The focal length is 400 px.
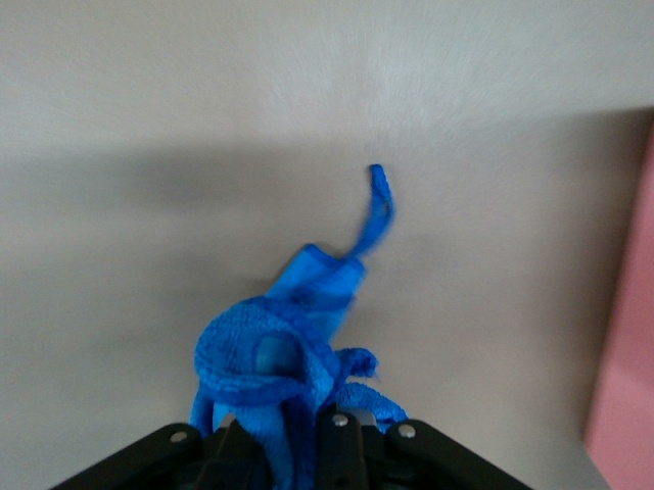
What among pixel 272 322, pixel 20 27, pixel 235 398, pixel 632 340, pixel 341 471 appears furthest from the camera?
pixel 632 340

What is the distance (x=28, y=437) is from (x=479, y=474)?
253 millimetres

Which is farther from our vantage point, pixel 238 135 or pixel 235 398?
pixel 238 135

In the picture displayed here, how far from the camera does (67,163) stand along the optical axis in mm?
180

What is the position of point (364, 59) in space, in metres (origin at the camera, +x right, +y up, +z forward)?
(0.015, 0.081, 0.171)

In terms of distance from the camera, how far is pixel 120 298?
0.201 m

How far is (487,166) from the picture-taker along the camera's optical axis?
0.187 metres

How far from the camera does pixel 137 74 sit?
6.68 inches

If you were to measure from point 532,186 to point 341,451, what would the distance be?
0.156m

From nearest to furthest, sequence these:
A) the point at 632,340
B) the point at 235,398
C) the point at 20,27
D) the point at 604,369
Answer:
1. the point at 235,398
2. the point at 20,27
3. the point at 632,340
4. the point at 604,369

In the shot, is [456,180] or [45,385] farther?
[45,385]

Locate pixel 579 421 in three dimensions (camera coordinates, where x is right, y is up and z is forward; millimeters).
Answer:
(150, -104, 234)

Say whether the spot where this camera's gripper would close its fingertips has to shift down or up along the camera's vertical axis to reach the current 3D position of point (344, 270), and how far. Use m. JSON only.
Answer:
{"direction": "up", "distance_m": 0.048}

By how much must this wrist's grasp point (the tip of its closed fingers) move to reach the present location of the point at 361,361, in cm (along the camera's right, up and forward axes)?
(2.5, 0.6, 2.0)

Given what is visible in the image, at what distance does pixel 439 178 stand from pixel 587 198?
7.5cm

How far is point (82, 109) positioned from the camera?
6.82 inches

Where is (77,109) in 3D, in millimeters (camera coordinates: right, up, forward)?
(-112, 61, 173)

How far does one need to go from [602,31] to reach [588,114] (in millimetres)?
35

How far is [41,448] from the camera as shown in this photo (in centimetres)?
22.7

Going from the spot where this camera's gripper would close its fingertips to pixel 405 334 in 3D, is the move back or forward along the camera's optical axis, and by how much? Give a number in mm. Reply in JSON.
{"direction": "forward", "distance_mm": 49}

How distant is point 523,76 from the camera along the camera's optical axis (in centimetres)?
17.5

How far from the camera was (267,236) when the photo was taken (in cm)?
19.4

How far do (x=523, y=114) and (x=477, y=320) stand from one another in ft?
0.346

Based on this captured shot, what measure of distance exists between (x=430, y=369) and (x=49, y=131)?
0.223m

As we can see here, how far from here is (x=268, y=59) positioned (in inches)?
6.69

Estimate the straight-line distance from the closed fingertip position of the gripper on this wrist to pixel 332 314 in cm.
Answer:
4.4

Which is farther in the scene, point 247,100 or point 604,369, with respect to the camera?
point 604,369
